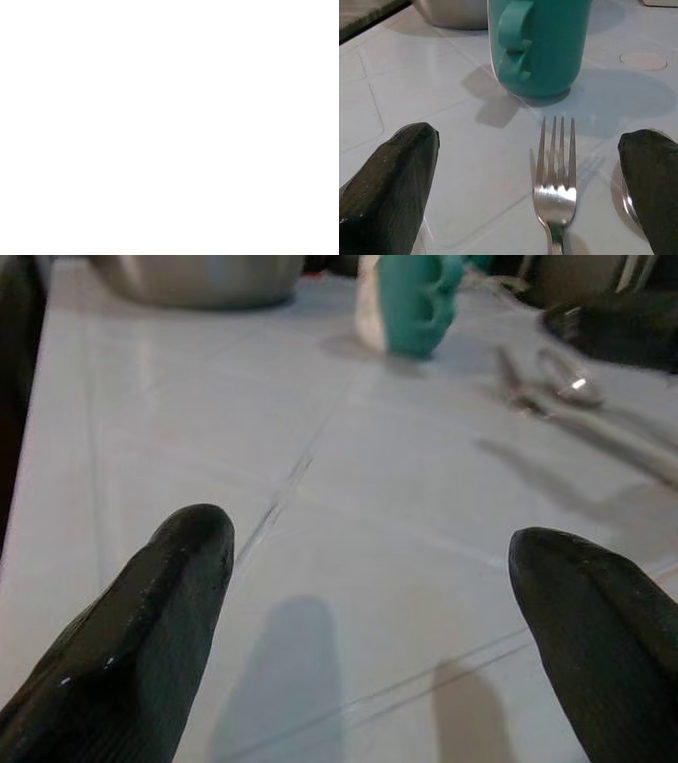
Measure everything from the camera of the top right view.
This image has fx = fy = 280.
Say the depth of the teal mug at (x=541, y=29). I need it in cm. Looks like 18.5 cm.
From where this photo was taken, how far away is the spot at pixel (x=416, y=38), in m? Its depth is about 0.375 m.
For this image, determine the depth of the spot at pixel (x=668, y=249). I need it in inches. 3.0 in or so.
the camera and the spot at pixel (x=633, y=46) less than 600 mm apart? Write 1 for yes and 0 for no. 1
